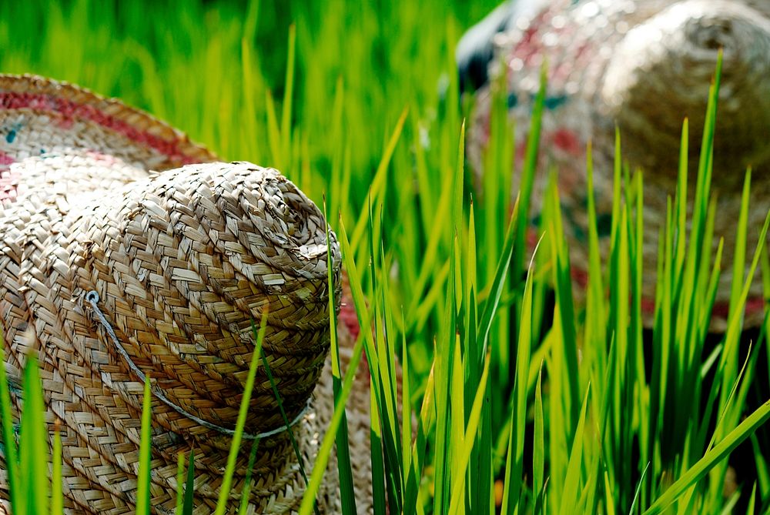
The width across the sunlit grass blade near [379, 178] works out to 8 mm.
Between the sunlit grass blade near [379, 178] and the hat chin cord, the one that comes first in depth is the hat chin cord.
